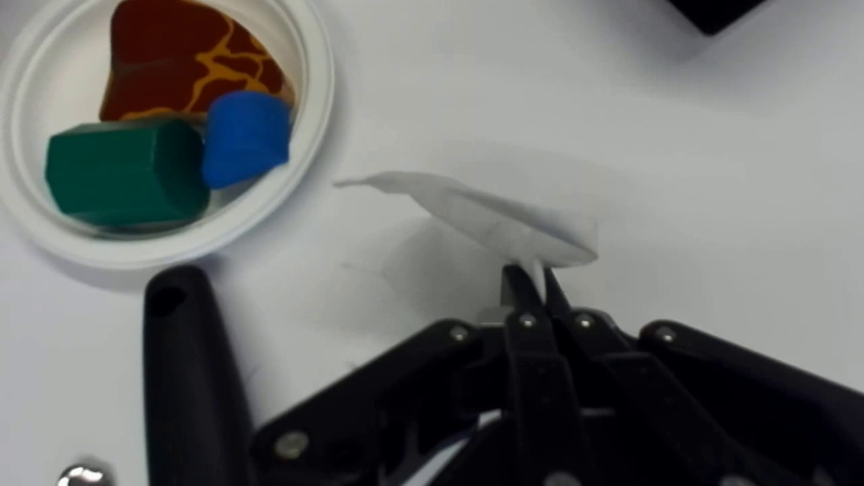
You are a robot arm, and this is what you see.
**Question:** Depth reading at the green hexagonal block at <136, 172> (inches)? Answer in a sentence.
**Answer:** I'd say 7.1 inches.

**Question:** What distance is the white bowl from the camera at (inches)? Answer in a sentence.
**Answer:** That's 9.2 inches.

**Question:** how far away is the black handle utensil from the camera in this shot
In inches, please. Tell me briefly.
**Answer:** Estimated at 6.8 inches.

